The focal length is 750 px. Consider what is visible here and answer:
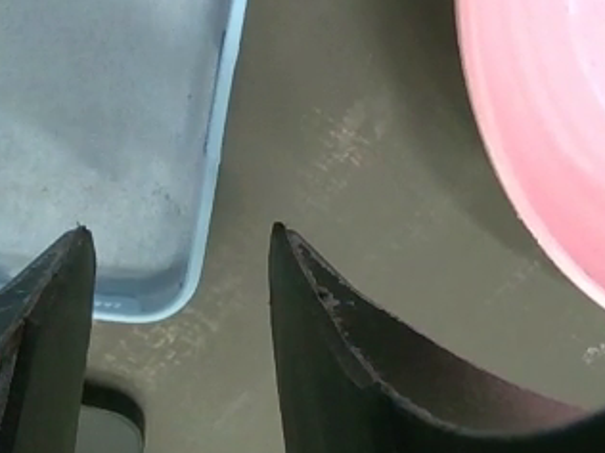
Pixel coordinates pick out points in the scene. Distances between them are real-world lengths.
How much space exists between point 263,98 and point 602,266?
0.078 meters

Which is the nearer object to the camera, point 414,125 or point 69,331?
point 69,331

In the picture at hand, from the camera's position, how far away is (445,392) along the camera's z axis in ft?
0.257

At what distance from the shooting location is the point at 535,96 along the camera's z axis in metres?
0.150

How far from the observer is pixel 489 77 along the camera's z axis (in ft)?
0.463

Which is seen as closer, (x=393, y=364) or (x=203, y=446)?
(x=393, y=364)

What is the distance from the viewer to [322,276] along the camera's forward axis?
0.120m

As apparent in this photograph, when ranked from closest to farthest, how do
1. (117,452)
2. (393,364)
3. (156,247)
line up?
(393,364), (156,247), (117,452)

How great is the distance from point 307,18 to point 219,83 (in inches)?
0.90

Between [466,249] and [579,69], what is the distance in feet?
0.167

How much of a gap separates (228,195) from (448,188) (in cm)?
5.1

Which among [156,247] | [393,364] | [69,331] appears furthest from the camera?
[156,247]

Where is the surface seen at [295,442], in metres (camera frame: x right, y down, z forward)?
(-0.001, 0.032, 0.116)

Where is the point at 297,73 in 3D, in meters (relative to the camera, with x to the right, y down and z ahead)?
(-0.001, -0.033, 0.161)

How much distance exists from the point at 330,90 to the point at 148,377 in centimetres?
8.7

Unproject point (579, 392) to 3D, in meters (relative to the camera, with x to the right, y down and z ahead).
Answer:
(0.072, 0.043, 0.213)

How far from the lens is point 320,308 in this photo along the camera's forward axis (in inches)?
4.12

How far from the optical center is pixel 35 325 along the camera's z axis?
93 millimetres

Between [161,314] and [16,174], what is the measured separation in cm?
4.6

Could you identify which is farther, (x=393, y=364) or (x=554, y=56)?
(x=554, y=56)

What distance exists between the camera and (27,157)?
160mm

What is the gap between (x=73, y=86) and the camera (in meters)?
0.154

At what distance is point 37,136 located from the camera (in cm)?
15.8
